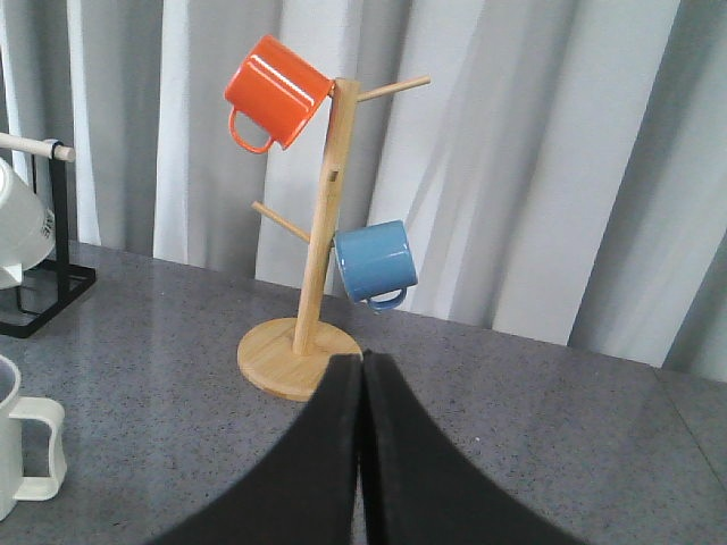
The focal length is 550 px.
Q1. To put a marker next to the orange mug located at <274, 87> on the side nearest the cup, should it go on the right or left of the orange mug located at <274, 87> in the photo?
A1. Left

Q2. Suppose this photo were printed on window glass so it reads correctly from indoors. Seen from outdoors, is the blue mug located at <375, 260> to the right or left of the cup?
A2. Left

Q3. Moving at the same steady speed straight from the camera, which could the gripper reach first, the cup or the wooden mug tree?
A3. The cup

